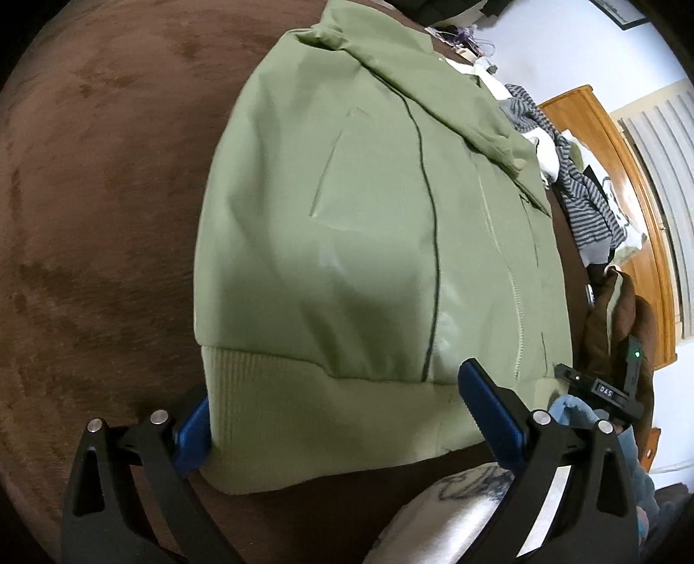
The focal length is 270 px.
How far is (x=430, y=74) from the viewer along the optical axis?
0.256 metres

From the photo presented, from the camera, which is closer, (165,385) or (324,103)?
(165,385)

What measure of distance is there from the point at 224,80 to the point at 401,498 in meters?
0.291

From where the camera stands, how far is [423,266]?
5.88 inches

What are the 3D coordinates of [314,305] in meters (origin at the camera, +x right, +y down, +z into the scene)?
(-0.014, 0.007, 0.109)

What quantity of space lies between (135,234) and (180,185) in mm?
32

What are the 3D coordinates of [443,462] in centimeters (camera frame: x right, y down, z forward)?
(6.5, 11.9, 14.5)

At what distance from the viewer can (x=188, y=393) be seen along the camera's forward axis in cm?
7.4

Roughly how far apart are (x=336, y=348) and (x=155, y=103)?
17.3cm

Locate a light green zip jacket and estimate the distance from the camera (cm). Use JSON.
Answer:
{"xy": [369, 226], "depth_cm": 13.8}

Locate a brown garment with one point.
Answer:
(616,321)

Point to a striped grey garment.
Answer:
(577, 187)

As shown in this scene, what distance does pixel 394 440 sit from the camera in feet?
0.368

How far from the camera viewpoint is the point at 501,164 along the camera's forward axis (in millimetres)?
329

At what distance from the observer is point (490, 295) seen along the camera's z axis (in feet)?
0.619

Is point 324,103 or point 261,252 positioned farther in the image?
point 324,103

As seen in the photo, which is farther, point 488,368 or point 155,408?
point 488,368

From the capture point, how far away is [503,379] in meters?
0.176

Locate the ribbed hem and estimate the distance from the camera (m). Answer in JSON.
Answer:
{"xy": [312, 417], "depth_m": 0.094}

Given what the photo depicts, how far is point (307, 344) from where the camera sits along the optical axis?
102mm

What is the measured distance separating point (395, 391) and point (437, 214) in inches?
4.92
